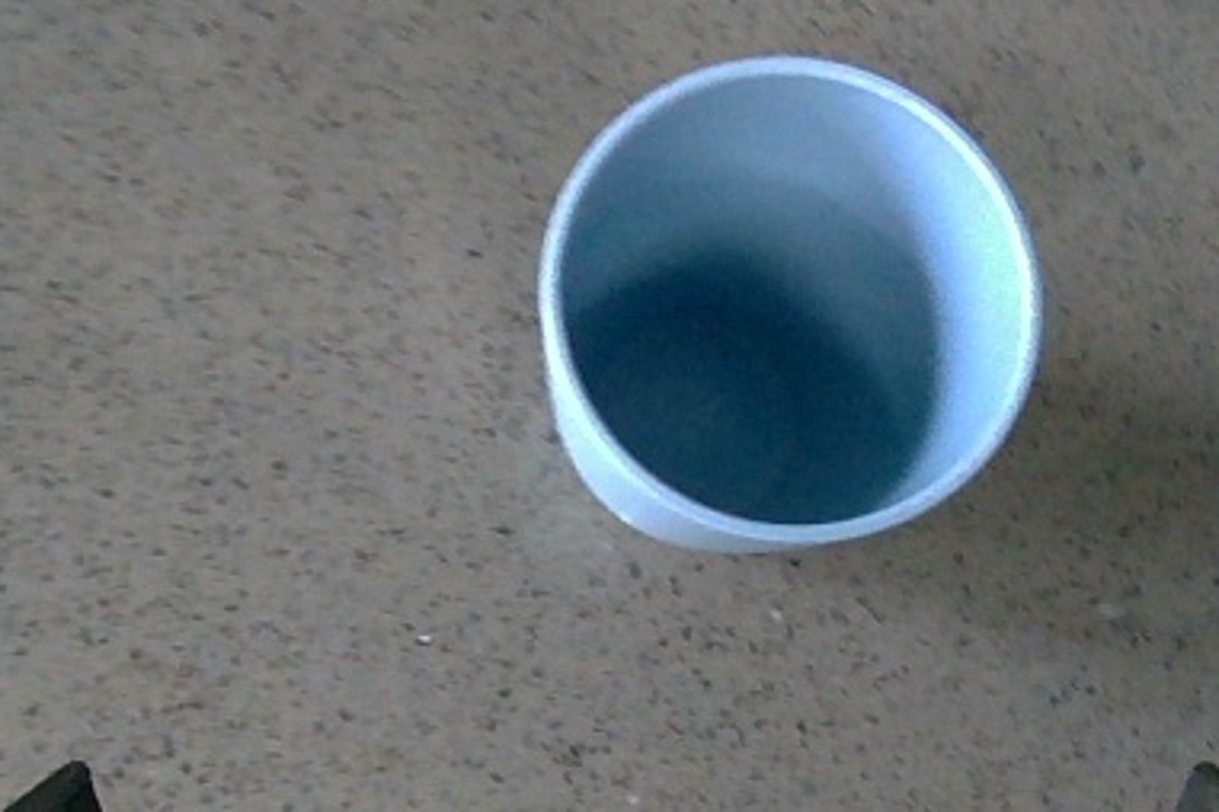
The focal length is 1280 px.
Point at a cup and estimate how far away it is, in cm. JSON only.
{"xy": [795, 298], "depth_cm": 27.5}
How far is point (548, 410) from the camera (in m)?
0.302
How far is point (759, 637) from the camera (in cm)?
29.7
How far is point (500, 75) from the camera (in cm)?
31.4
